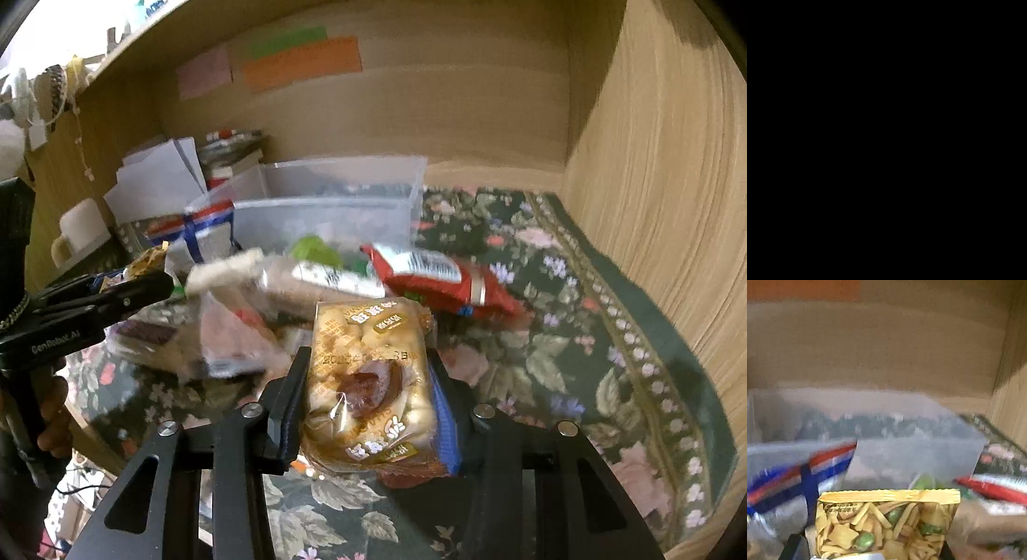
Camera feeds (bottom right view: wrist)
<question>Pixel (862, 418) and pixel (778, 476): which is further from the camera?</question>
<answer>Pixel (862, 418).</answer>
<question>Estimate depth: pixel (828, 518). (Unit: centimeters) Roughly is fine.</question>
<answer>Roughly 10 centimeters.</answer>
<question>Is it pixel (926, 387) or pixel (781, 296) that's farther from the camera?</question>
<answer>Pixel (926, 387).</answer>
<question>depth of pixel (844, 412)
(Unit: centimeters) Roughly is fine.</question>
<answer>Roughly 37 centimeters.</answer>
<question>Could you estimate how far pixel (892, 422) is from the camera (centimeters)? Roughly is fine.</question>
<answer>Roughly 42 centimeters.</answer>
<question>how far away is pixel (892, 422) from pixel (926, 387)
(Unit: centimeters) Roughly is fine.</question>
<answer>Roughly 13 centimeters.</answer>
